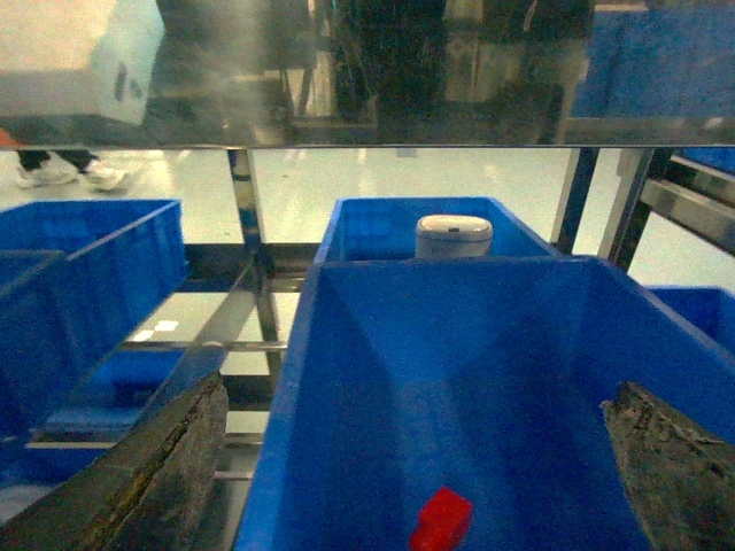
How far is it from the fingertips to the small red block located at <443, 519>?
a. 55.6 centimeters
b. 33.1 centimeters
c. 93.3 centimeters
b
